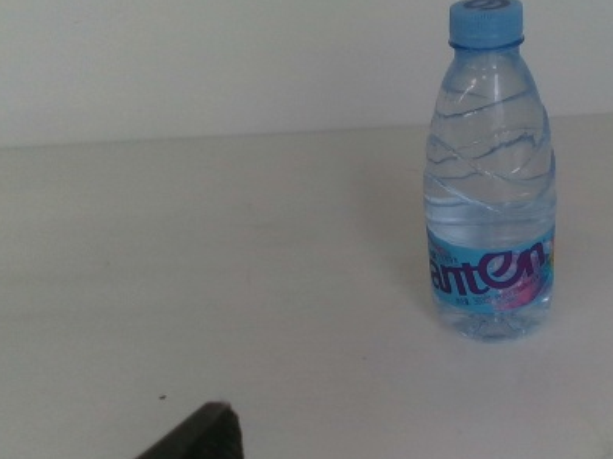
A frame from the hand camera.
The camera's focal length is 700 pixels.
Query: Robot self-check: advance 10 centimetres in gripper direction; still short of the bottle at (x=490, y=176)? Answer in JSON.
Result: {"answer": true}
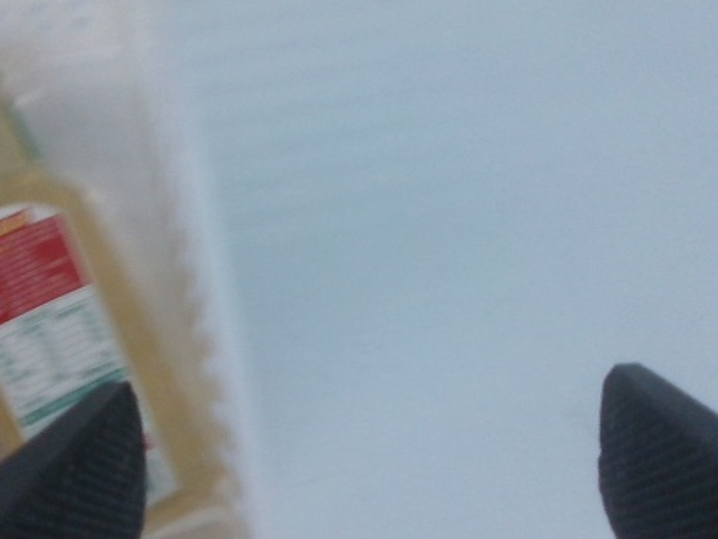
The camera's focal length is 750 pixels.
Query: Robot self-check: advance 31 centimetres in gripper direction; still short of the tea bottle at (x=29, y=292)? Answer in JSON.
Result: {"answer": false}
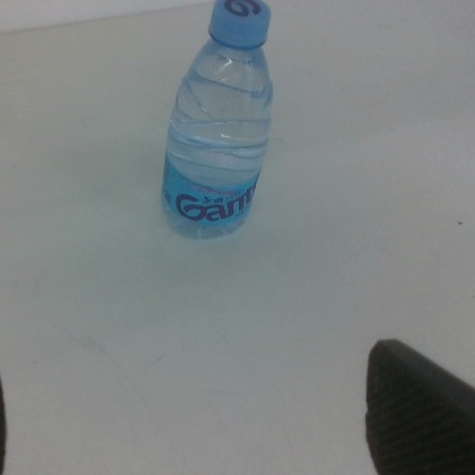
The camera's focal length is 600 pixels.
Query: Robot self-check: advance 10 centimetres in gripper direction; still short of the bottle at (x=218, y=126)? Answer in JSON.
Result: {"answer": true}
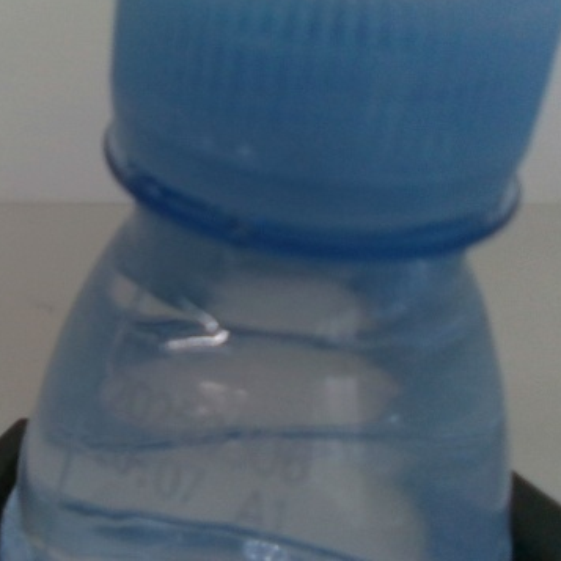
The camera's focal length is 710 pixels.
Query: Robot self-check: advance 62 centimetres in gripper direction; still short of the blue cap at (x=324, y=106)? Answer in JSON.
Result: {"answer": false}
